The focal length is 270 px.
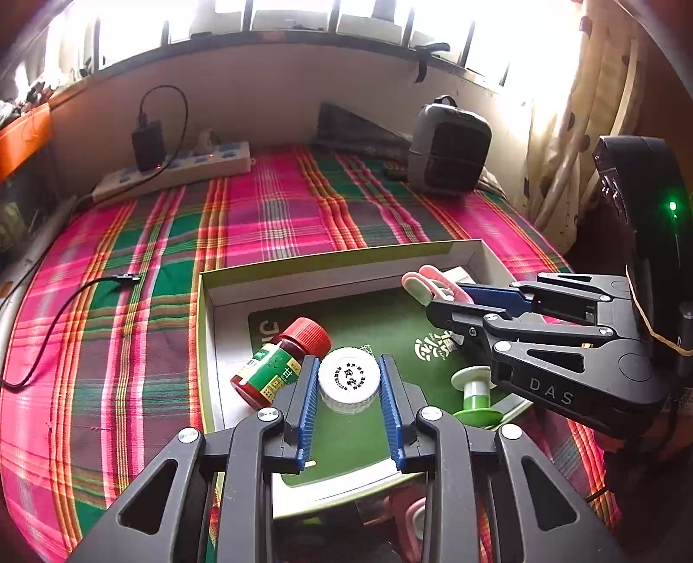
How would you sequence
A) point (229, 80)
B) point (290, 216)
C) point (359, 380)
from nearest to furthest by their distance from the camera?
point (359, 380) < point (290, 216) < point (229, 80)

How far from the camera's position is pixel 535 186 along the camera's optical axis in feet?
1.416

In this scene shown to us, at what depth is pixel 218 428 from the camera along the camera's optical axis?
0.113m

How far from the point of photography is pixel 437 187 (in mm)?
335

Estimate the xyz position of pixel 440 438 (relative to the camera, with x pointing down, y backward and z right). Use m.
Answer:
(0.041, -0.064, 0.027)

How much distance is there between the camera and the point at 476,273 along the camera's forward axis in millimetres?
241

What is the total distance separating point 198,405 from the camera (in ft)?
0.440

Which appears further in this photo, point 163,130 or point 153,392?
point 163,130

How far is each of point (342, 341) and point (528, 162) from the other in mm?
553

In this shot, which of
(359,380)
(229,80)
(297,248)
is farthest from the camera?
(229,80)

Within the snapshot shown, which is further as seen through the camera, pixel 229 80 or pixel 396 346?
pixel 229 80

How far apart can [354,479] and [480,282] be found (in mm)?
206

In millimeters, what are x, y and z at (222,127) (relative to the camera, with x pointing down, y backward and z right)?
(-277, -344, -204)

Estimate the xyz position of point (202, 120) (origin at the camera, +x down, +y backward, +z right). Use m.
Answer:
(-0.283, -0.320, -0.235)

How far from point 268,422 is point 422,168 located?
0.343 meters

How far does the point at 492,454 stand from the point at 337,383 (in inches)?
2.62

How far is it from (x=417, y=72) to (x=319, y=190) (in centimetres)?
33.1

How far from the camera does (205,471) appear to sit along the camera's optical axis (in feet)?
0.191

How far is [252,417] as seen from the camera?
0.243ft

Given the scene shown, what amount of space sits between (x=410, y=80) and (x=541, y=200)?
0.367 m

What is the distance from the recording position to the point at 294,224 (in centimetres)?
25.7

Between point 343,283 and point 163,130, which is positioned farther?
point 163,130

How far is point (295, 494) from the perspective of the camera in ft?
0.360
